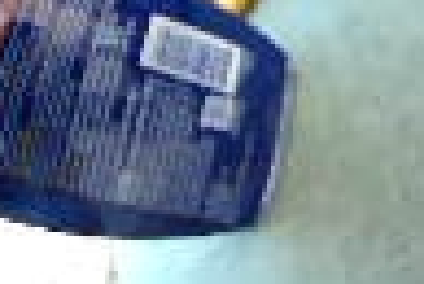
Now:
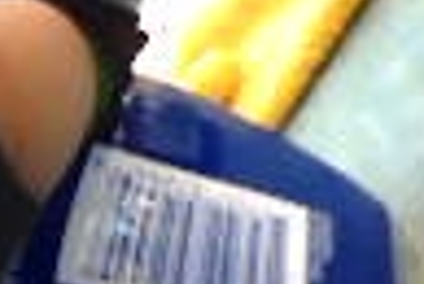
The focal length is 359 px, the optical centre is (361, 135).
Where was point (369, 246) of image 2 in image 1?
[273, 71]
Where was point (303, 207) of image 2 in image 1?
[240, 46]
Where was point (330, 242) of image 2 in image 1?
[252, 64]
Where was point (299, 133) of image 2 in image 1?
[253, 17]
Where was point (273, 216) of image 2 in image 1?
[221, 51]
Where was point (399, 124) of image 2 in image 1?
[308, 8]
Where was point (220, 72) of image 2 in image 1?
out of view
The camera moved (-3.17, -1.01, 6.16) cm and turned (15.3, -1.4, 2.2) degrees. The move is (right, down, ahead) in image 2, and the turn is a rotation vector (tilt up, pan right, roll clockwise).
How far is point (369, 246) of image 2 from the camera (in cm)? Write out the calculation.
Match in image 1: (273, 71)
Lens distortion: small
Corrected for the turn = (273, 71) rotated by (-15.3, 1.4, -2.2) degrees = (283, 171)
Parallax in x = 283 - 369 = -86 px
Pixels from centre = 283 - 361 = -78 px
Depth = (focal length * move right - pixels from centre * move ahead) / parallax = (359 * (-3.17) - (-78) * 6.16) / (-86) = (-1138.03 - (-480.48)) / (-86) = -657.55 / (-86) = 7.6 cm
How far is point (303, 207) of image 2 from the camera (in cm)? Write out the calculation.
Match in image 1: (240, 46)
Lens distortion: too large to triangulate
Estimated depth ~ 7.0 cm
